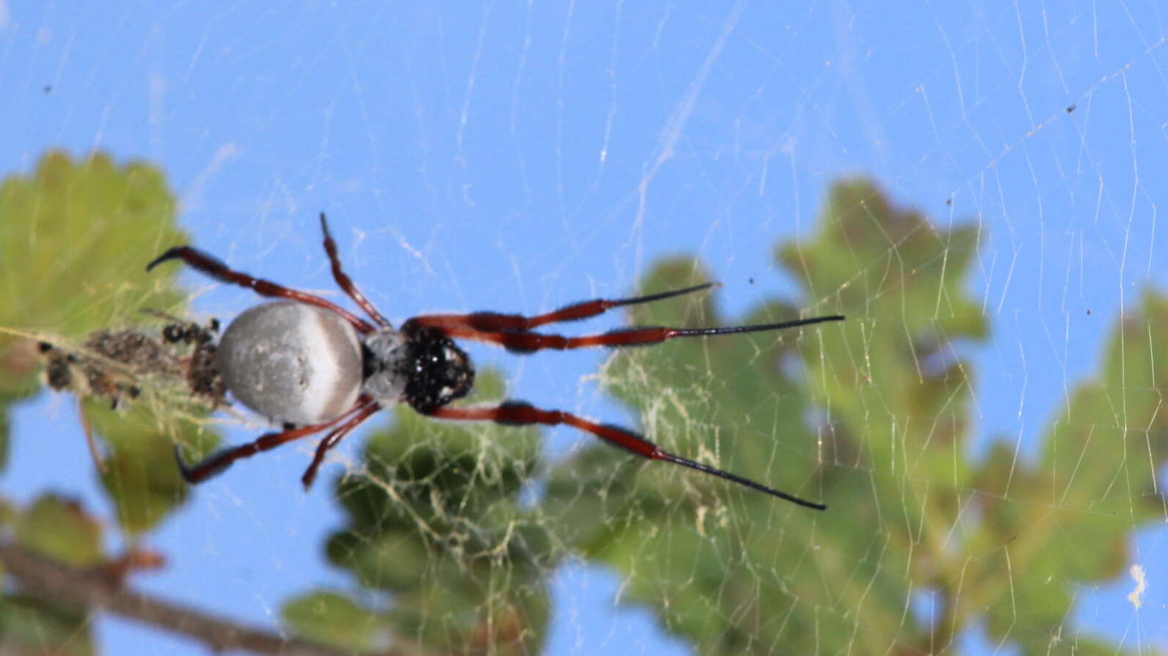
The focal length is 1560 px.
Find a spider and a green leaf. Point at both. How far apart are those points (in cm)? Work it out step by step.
Spider: pixel (403, 364), depth ≈ 23.3 cm
Green leaf: pixel (1099, 463), depth ≈ 20.9 cm
Difference across the image ≈ 9.8 cm
Depth difference = 23.3 − 20.9 = 2.4 cm
Distance = √(difference across the image² + depth difference²) = √(9.8² + 2.4²) = 10.1 cm
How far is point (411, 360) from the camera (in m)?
0.233
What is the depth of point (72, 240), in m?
0.250
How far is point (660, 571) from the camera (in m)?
0.258
